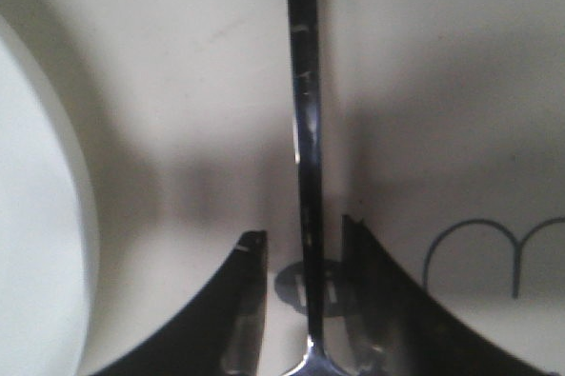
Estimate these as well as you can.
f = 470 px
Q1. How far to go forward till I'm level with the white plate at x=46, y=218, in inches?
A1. about 0.7 inches

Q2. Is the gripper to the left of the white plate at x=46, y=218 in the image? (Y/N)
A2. N

